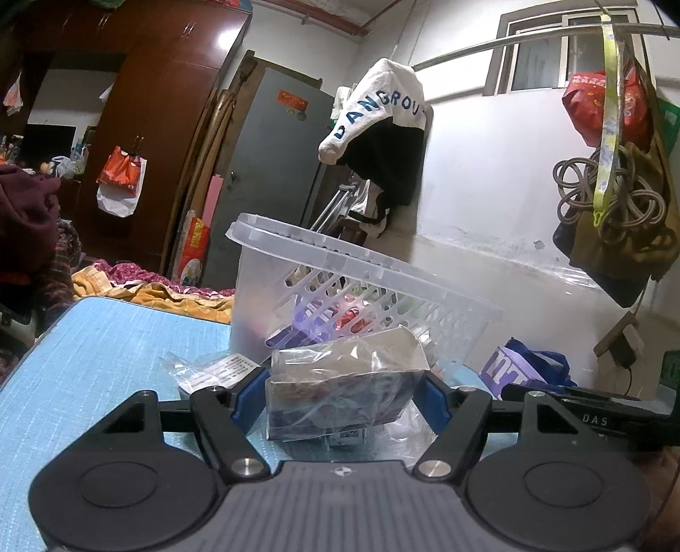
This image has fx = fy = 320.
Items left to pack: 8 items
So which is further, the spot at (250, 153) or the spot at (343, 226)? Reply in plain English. Seen from the camera, of the spot at (250, 153) and the spot at (343, 226) the further one is the spot at (250, 153).
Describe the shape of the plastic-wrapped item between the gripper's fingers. Rectangular, box-like
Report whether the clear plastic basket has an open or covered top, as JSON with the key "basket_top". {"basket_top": "open"}
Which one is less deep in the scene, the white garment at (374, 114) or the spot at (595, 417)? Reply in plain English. For the white garment at (374, 114) versus the spot at (595, 417), closer to the camera is the spot at (595, 417).
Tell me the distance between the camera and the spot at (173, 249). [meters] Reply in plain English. In this image, the depth of the spot at (173, 249) is roughly 2.18 meters.
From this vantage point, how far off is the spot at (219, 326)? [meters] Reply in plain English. Measured from the camera, the spot at (219, 326) is 0.35 meters away.
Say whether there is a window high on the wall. Yes, there is
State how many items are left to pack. 8 items
